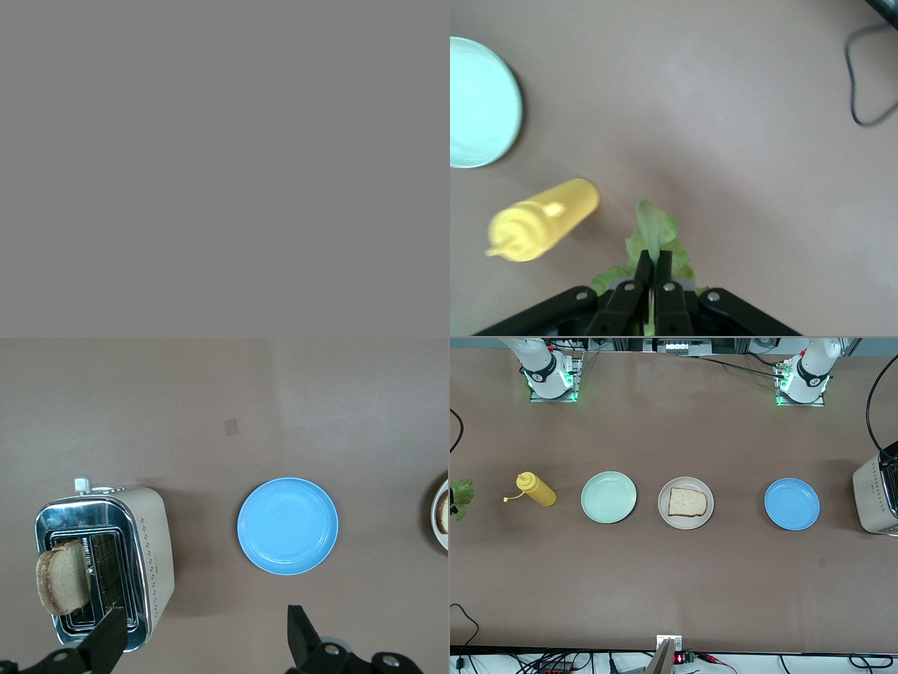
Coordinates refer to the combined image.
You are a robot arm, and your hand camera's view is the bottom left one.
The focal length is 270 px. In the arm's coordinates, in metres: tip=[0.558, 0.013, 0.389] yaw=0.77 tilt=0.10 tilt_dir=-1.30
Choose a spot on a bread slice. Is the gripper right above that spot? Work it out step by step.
Bread slice: at (61, 576)
Going straight down, the gripper lands at: (230, 505)
Gap right in the image ~ -0.227 m
Gap up in the image ~ -0.063 m
Image right, in the arm's axes = (cos(yaw), sin(yaw)) = (cos(0.77), sin(0.77)) = (0.718, 0.696)
Image up, in the arm's axes = (-sin(yaw), cos(yaw)) = (-0.696, 0.718)
Move = gap right * image right + gap up * image up = -0.227 * (0.718, 0.696) + (-0.063) * (-0.696, 0.718) = (-0.119, -0.203) m
Goal = tip + move = (0.558, 0.013) + (-0.119, -0.203) = (0.439, -0.190) m
Length of the move = sqrt((-0.119)**2 + (-0.203)**2) = 0.235 m
Lined up (within 0.02 m)? 0.235 >= 0.02, so no
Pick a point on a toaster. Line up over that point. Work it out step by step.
Toaster: at (105, 562)
Going straight down, the gripper lands at: (230, 505)
Gap right in the image ~ -0.190 m
Gap up in the image ~ -0.061 m
Image right, in the arm's axes = (cos(yaw), sin(yaw)) = (cos(0.77), sin(0.77)) = (0.718, 0.696)
Image up, in the arm's axes = (-sin(yaw), cos(yaw)) = (-0.696, 0.718)
Move = gap right * image right + gap up * image up = -0.190 * (0.718, 0.696) + (-0.061) * (-0.696, 0.718) = (-0.094, -0.176) m
Goal = tip + move = (0.558, 0.013) + (-0.094, -0.176) = (0.464, -0.163) m
Length of the move = sqrt((-0.094)**2 + (-0.176)**2) = 0.200 m
Already lined up (within 0.02 m)? 0.200 >= 0.02, so no
